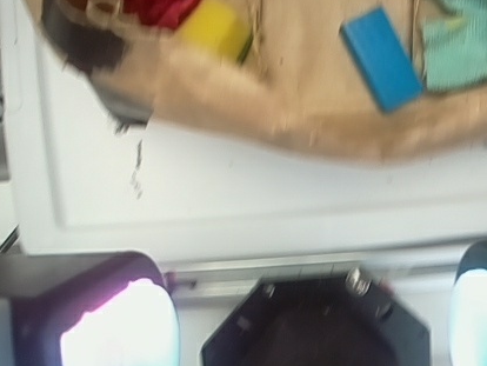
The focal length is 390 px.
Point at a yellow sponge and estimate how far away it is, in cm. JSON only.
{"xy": [213, 28], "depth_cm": 21.7}
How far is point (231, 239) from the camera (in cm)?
26.8
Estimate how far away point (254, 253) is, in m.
0.269
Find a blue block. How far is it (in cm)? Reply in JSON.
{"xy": [374, 46], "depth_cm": 24.8}
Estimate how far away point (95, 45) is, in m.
0.127
